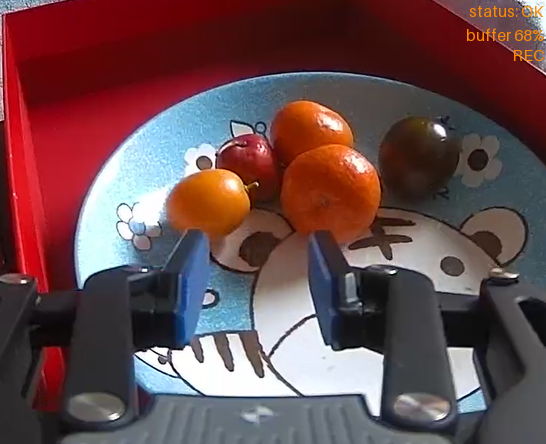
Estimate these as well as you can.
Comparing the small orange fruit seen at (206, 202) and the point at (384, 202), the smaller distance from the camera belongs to the small orange fruit seen at (206, 202).
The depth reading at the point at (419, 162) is 9.4 inches.
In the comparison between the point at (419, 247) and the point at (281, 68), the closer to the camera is the point at (419, 247).
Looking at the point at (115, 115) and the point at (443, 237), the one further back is the point at (115, 115).
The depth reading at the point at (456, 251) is 9.2 inches.
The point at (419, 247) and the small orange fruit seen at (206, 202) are 3.7 inches apart.
